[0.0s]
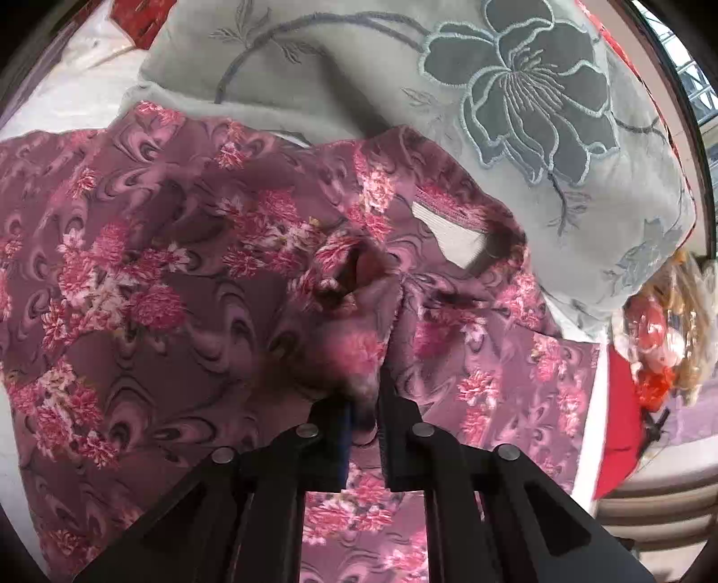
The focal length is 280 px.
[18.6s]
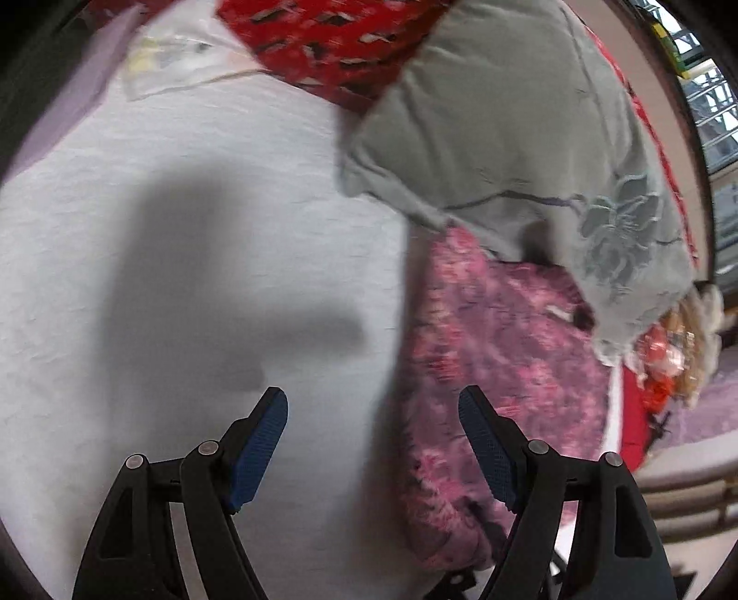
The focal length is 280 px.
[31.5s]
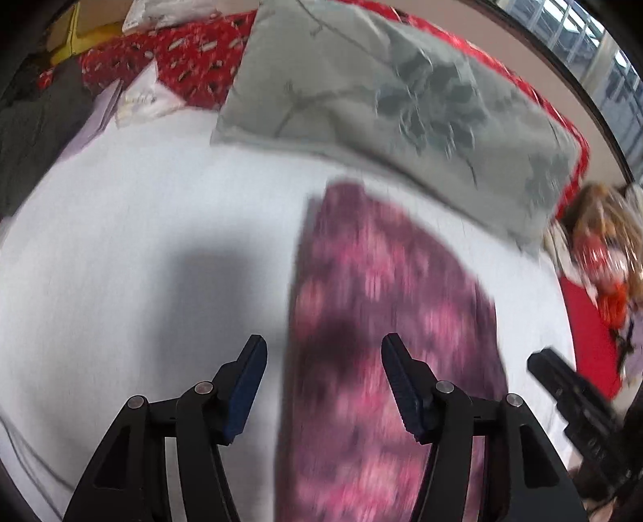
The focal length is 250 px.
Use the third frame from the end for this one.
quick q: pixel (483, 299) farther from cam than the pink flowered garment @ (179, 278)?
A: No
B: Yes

B

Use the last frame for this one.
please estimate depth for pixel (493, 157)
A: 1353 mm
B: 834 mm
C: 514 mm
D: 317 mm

D

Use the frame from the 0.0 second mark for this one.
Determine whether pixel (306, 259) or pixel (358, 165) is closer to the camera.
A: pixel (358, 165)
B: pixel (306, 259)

B

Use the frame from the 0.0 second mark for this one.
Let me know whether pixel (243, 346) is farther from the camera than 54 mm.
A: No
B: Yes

B

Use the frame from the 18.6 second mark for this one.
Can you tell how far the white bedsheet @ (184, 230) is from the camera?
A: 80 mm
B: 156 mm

B

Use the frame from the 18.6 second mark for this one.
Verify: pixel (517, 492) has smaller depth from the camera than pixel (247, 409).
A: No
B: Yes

B

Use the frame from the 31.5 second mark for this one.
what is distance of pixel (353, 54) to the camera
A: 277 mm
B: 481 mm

A

